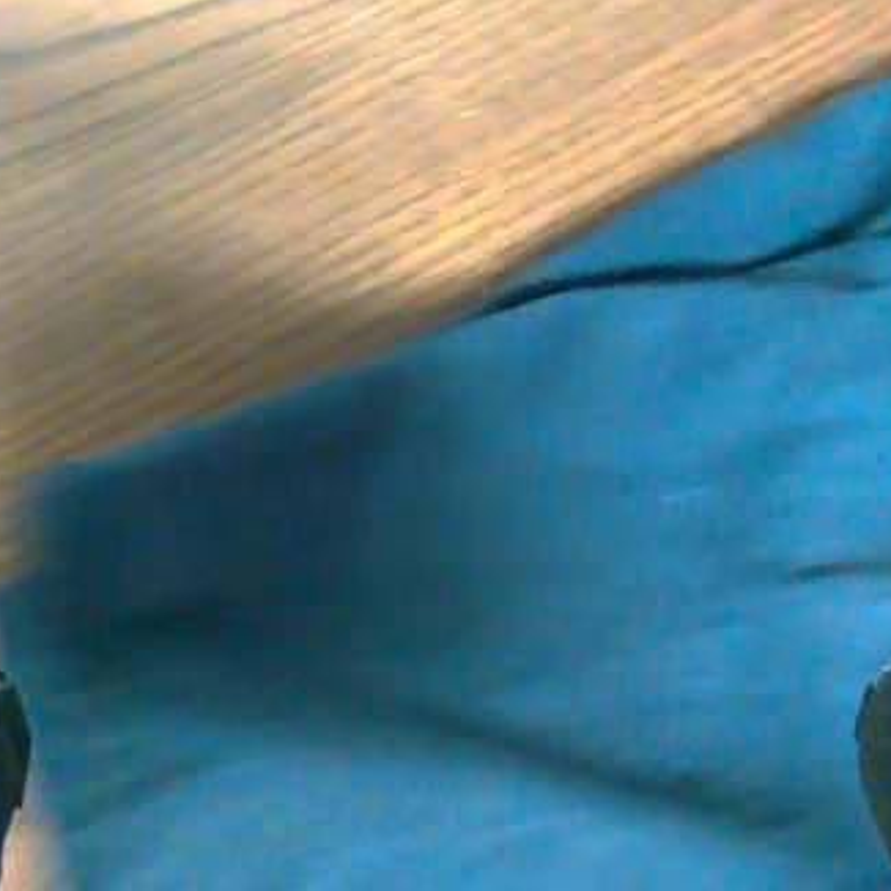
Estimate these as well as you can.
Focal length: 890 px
The along-axis distance from the fingertips to the navy fabric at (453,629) works out to 0.099 m.
